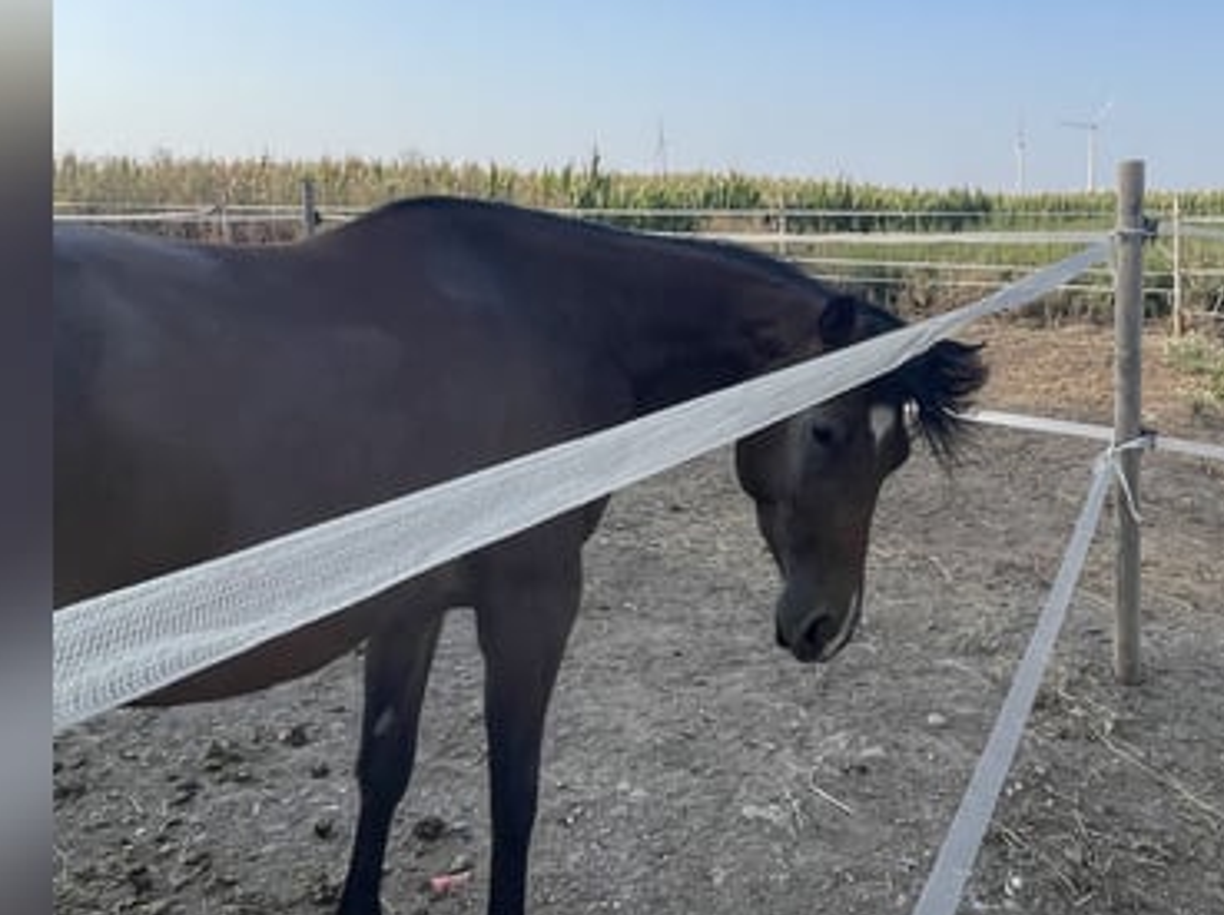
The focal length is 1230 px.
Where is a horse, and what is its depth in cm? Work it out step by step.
Pixel: (432, 406)
Edge pixels: (54, 459), (943, 459)
Apparent span = 943 - 54 = 889 px
Actual span: about 150.0 cm
Depth = focal length * actual span / apparent span = 1230 * 150.0 / 889 = 207.5 cm
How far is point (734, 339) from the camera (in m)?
2.355
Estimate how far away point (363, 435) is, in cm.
187.3
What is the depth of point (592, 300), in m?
2.297
